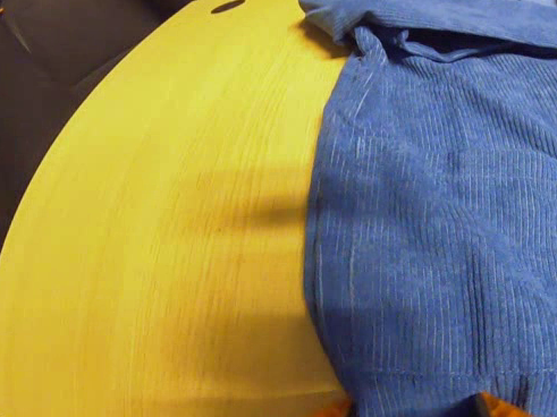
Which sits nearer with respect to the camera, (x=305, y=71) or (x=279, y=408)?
(x=279, y=408)

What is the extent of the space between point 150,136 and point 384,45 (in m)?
0.202

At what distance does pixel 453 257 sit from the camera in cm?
14.2

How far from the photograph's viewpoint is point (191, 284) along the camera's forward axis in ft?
0.617

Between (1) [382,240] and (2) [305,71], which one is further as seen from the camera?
(2) [305,71]

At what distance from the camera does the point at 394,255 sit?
6.00 inches

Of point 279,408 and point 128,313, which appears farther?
point 128,313

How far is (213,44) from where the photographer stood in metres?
0.401

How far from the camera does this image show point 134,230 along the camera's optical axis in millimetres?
233

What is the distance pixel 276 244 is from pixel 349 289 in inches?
1.96

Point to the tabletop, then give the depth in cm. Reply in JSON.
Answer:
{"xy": [142, 238], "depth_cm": 22.4}

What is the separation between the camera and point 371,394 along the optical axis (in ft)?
0.387

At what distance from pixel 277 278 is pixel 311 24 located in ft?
1.056

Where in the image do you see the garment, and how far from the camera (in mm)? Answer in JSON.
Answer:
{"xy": [539, 226], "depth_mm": 136}

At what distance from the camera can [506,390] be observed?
0.322ft

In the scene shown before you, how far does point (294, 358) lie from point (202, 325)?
0.053 metres

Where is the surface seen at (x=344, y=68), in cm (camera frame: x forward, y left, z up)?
(24.9, -3.8, 11.8)

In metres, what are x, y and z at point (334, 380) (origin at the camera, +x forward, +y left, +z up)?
(0.132, -0.019, -0.079)

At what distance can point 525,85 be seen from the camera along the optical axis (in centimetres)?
19.8
